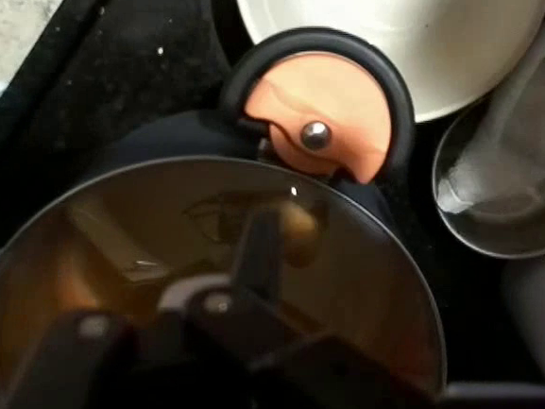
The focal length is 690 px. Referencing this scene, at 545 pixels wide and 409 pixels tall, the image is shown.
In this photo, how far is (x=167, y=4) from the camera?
1.424 ft

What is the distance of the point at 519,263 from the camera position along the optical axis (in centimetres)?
45.9

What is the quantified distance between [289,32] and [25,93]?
24.6 cm

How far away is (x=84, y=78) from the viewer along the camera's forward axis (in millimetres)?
454

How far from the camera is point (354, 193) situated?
0.30 meters

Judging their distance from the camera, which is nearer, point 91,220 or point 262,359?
point 262,359

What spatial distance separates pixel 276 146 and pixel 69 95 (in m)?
0.22

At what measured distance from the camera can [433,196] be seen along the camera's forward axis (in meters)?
0.45

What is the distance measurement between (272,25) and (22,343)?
20.6 cm

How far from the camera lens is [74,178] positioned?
18.74 inches

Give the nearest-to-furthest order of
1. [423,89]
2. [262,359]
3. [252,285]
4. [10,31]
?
[262,359]
[252,285]
[423,89]
[10,31]

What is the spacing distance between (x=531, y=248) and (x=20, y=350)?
0.998ft

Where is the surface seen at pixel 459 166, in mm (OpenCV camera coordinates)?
(112, -22, 404)

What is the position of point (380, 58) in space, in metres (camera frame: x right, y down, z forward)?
(0.044, -0.059, 0.274)

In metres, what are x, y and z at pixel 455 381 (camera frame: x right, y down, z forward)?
(0.132, 0.127, 0.498)

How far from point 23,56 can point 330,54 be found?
29.0 cm

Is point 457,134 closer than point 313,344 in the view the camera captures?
No

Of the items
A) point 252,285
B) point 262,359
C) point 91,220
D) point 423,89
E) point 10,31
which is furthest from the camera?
point 10,31

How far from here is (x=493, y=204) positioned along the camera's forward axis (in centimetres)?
43.6

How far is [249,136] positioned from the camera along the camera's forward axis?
0.989 ft

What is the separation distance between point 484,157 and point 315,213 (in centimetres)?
14.6

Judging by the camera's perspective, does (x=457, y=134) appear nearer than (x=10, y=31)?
Yes

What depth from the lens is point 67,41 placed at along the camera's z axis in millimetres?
445
